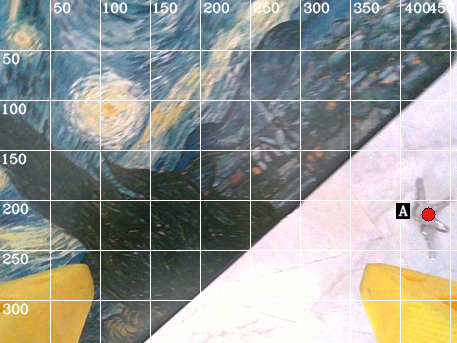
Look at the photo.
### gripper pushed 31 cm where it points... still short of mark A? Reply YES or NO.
NO

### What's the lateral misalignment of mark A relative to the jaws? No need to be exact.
right 19 cm

